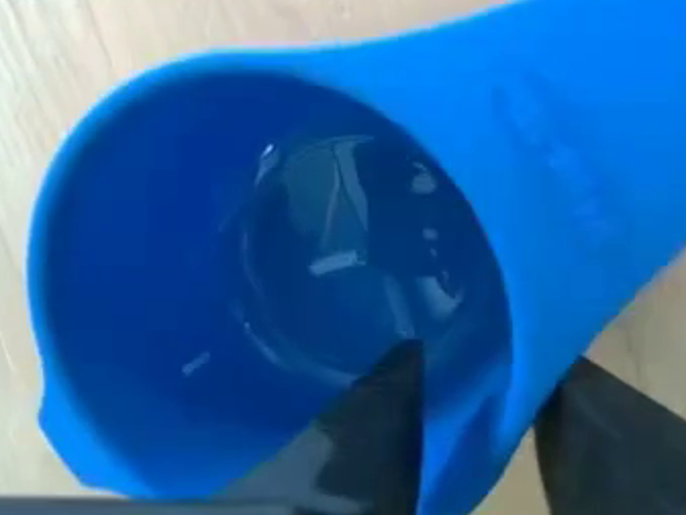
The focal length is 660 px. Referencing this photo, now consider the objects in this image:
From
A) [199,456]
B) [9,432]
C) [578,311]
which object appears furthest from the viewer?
[9,432]

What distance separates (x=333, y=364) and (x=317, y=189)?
37 millimetres

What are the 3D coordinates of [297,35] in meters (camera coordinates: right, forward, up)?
(-0.009, 0.133, 0.044)

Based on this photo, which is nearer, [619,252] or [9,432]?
[619,252]

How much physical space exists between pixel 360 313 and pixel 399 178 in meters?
0.029

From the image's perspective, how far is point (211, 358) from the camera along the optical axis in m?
0.131

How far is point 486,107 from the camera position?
0.077 metres

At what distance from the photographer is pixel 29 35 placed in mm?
154

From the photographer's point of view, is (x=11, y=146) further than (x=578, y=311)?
Yes

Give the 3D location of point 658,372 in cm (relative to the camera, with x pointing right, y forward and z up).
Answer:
(6.3, 12.6, -2.3)

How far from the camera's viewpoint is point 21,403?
0.601 feet

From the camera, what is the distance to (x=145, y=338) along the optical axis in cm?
12.1

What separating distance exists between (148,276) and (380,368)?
49 mm

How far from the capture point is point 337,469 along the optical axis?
2.54 inches

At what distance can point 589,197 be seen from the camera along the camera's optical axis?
3.09 inches

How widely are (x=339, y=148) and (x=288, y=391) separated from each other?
0.050m

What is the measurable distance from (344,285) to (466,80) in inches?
2.45

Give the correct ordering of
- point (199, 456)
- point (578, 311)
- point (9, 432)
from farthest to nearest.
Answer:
point (9, 432) → point (199, 456) → point (578, 311)

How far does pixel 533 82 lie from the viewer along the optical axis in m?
0.079

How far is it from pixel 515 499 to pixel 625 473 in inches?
3.33

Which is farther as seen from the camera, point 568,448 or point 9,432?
point 9,432

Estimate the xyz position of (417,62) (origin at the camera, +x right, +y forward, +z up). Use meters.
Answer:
(0.009, 0.079, 0.024)

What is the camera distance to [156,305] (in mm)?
122
